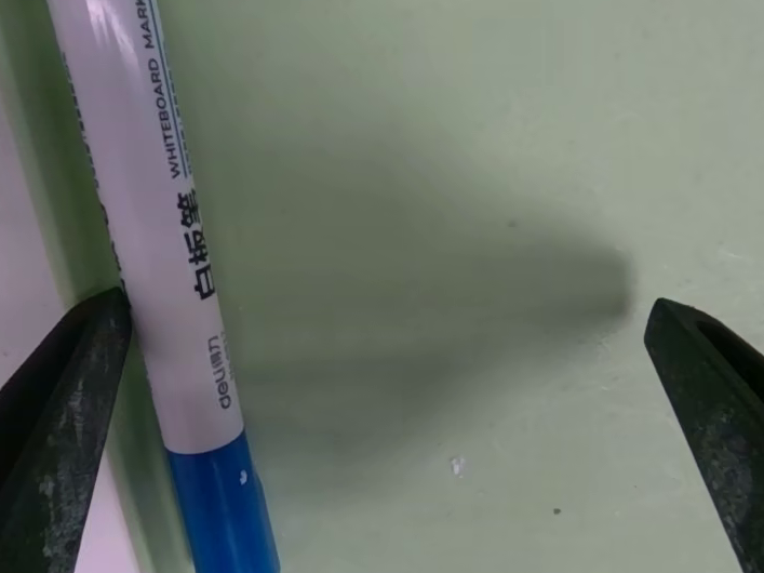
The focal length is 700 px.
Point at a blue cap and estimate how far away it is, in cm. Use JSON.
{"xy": [220, 498], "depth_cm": 13.4}
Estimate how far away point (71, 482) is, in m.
0.094
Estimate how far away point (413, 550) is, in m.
0.155
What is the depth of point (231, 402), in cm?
13.2
